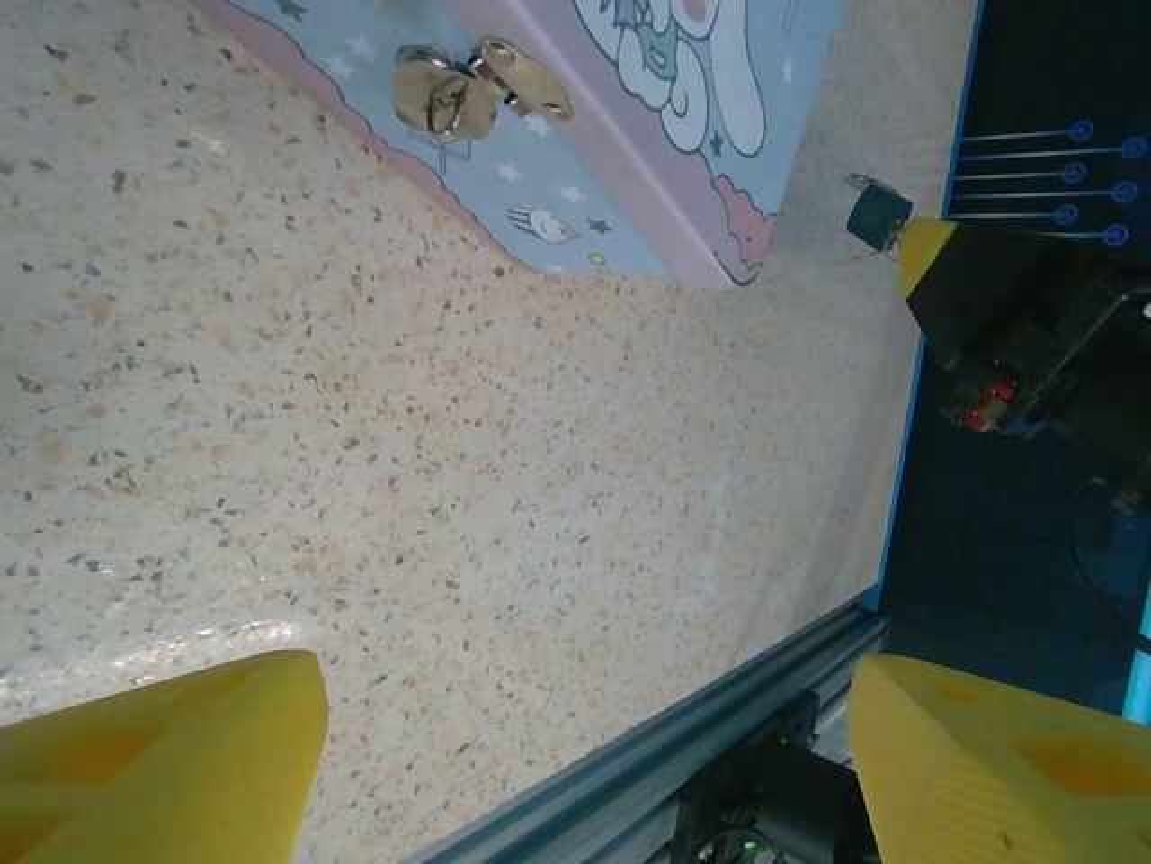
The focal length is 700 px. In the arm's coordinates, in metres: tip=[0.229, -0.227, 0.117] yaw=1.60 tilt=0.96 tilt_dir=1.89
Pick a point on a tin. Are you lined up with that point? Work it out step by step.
Tin: pixel (666, 162)
Where the gripper would land, going straight down: (203, 518)
Offset right in the image: about 0.066 m
Offset up in the image: about 0.075 m
Image right, in the arm's axes = (cos(yaw), sin(yaw)) = (cos(1.60), sin(1.60)) = (-0.029, 1.000)
Image up, in the arm's axes = (-sin(yaw), cos(yaw)) = (-1.000, -0.029)
Move = offset right * image right + offset up * image up = 0.066 * (-0.029, 1.000) + 0.075 * (-1.000, -0.029) = (-0.077, 0.064) m
Target = tip + move = (0.229, -0.227) + (-0.077, 0.064) = (0.152, -0.163) m
Length of the move = sqrt((-0.077)^2 + 0.064^2) = 0.100 m
Lined up (within 0.02 m)? 0.100 >= 0.02, so no
